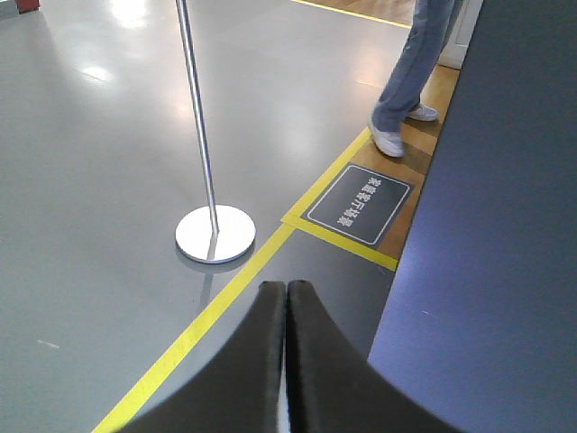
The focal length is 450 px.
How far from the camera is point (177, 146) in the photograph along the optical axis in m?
2.03

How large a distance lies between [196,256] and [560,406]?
1088 millimetres

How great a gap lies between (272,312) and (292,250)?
146.4 centimetres

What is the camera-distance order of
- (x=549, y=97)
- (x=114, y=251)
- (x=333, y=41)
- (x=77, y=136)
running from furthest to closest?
(x=333, y=41)
(x=77, y=136)
(x=114, y=251)
(x=549, y=97)

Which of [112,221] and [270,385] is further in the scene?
[112,221]

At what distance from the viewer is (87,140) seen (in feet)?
6.69

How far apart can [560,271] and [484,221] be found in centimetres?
10.2

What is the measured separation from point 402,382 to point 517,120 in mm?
545

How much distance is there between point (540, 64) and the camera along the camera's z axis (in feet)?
1.42

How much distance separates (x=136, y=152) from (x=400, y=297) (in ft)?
5.14

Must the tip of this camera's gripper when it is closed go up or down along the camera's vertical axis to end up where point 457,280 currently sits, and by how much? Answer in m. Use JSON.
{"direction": "down", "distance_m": 0.082}

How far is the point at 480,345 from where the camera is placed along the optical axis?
675 mm

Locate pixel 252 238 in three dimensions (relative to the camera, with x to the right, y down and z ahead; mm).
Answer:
(-125, 130, 1548)

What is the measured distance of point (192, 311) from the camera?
1.35 m

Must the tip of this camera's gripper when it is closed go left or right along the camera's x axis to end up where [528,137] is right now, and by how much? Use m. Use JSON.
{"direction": "right", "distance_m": 0.252}

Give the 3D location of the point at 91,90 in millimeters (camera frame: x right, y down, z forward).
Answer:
(-1054, -591, 2408)

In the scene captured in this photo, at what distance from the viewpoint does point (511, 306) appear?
60.6 cm

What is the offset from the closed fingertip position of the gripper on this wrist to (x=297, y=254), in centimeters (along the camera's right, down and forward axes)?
(3.1, 15.5, 141.9)

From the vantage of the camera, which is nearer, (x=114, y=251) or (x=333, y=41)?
(x=114, y=251)

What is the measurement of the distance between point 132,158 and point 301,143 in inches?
29.81

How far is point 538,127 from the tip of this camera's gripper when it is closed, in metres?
0.44

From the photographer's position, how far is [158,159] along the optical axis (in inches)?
76.39

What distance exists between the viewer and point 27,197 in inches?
67.61

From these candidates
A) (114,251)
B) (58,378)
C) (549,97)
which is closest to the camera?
(549,97)

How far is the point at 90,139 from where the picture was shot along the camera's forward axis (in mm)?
2045

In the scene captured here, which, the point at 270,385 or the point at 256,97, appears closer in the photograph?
the point at 270,385

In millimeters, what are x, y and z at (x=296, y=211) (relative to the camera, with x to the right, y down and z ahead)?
(28, 40, 1714)
